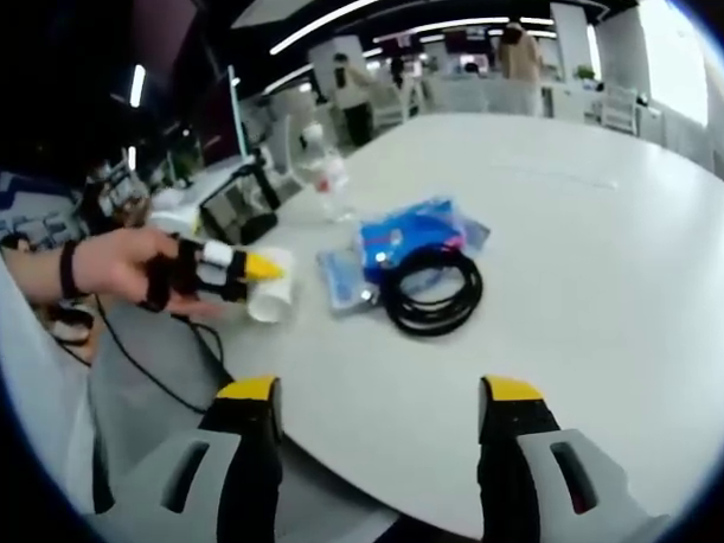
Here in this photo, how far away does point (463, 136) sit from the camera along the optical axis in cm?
62.5

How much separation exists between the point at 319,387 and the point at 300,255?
0.23 metres

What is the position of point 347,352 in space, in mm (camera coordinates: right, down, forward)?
(-15, 83, 249)

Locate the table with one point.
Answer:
(597, 262)

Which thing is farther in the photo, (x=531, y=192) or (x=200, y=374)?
(x=531, y=192)

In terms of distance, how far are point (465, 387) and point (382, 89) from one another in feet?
10.30

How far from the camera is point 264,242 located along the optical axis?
1.593ft

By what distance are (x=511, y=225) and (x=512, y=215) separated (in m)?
0.03

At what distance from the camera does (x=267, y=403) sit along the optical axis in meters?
0.08

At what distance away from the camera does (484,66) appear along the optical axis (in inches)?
80.03

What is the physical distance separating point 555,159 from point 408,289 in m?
0.49

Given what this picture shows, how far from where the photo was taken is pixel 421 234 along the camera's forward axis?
317mm

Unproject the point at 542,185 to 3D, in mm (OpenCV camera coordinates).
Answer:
(324, -155, 350)

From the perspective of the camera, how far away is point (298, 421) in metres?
0.20

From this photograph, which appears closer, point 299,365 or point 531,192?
point 299,365

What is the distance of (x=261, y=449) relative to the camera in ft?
0.20

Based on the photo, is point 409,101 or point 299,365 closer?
point 299,365

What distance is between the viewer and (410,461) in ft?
0.50
